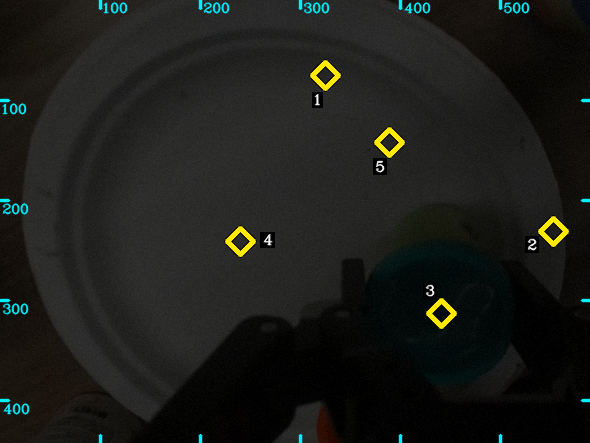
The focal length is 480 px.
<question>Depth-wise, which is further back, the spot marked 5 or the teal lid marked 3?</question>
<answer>the spot marked 5</answer>
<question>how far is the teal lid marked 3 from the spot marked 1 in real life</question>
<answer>Close to 9.5cm.</answer>
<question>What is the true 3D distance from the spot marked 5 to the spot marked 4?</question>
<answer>Roughly 7.8cm.</answer>
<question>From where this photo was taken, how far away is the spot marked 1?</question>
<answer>Its depth is about 17.8cm.</answer>
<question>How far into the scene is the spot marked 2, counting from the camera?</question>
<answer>About 17.0cm.</answer>
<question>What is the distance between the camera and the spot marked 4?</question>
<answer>21.6cm or so.</answer>
